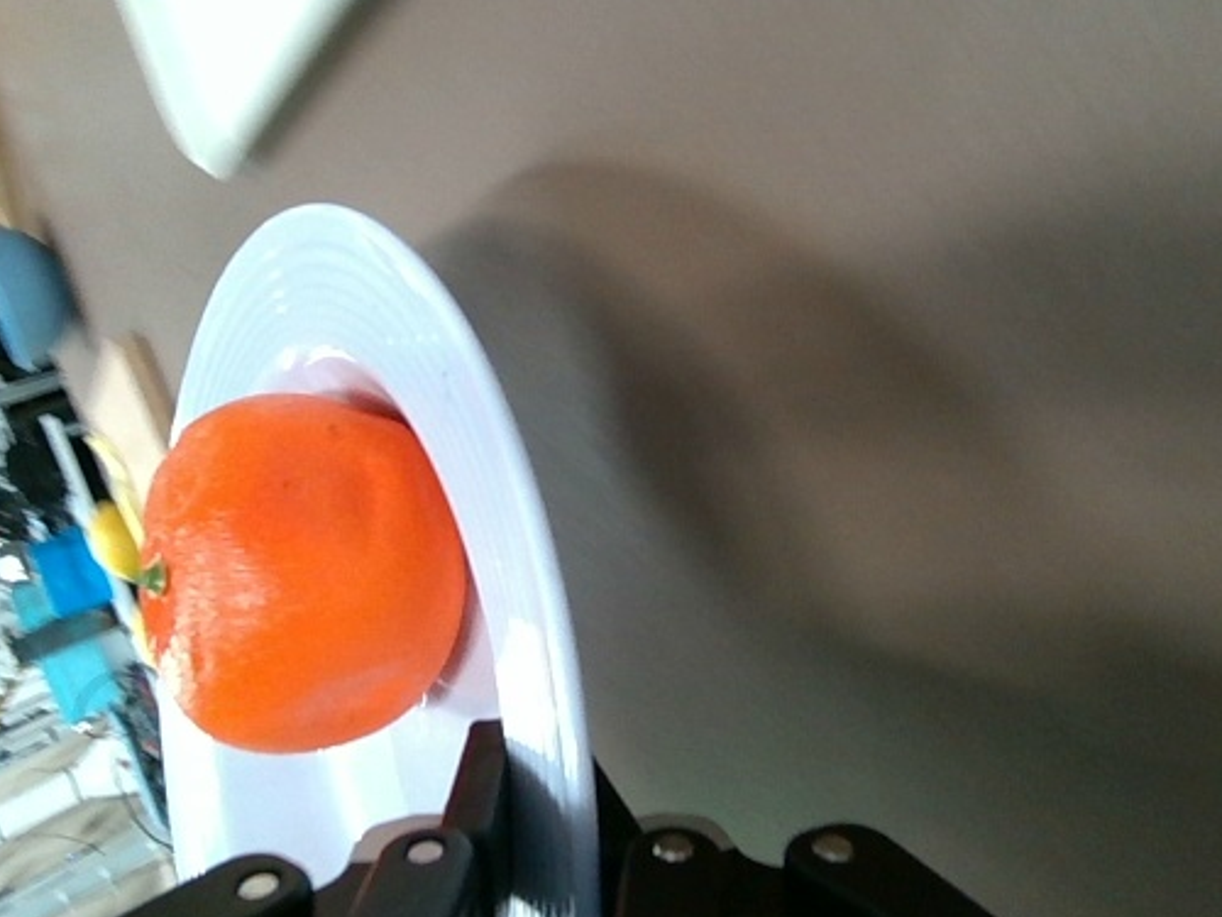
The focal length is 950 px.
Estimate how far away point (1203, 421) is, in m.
0.114
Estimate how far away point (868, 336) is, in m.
0.151
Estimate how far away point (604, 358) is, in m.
0.211
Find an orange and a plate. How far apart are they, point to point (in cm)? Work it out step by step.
Orange: at (306, 558), depth ≈ 16.2 cm
Plate: at (328, 306), depth ≈ 17.2 cm
Gap in the image plane ≈ 4.4 cm
Depth gap = 17.2 - 16.2 = 1.0 cm
Distance = sqrt(gap in the image plane^2 + depth gap^2) = sqrt(4.4^2 + 1.0^2) = 4.5 cm
